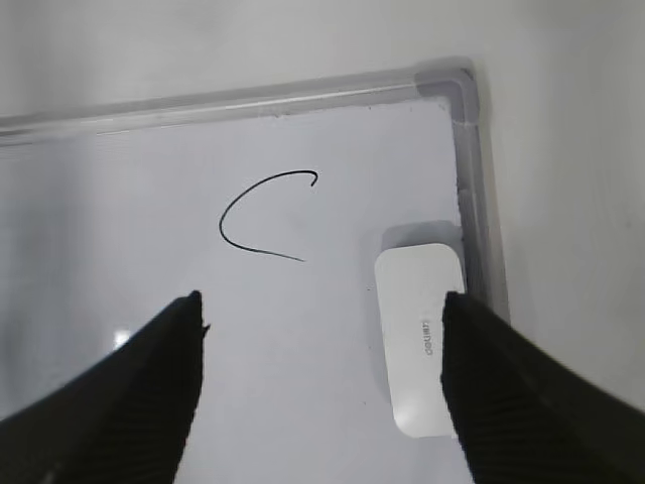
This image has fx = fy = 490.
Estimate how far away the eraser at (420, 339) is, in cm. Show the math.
Real size ≈ 13.3 cm
Edge pixels: (418, 244), (423, 437)
Apparent size = √((423 − 418)² + (437 − 244)²) = 193 px
Distance from the camera = focal length × real size / apparent size = 490 × 13.3 / 193 = 33.8 cm
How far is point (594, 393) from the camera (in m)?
0.08
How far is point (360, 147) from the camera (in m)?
0.40
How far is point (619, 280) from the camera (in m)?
0.36
